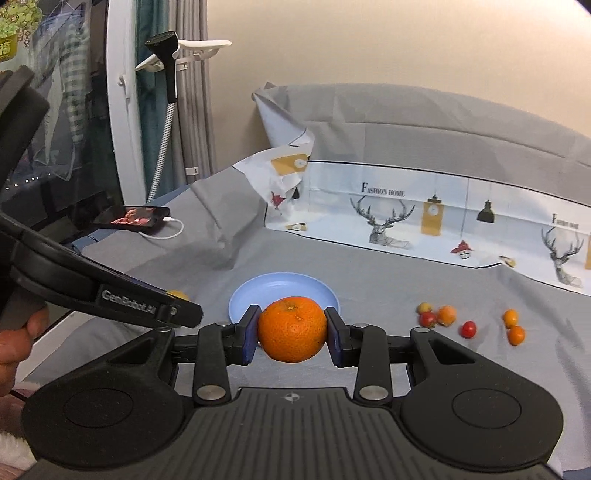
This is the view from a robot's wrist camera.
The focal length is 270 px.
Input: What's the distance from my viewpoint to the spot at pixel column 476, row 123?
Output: around 57.5 cm
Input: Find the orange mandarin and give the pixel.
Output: column 291, row 329
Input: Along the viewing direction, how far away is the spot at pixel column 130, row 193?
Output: around 108.1 cm
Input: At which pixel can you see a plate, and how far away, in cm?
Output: column 281, row 288, 53.7 cm
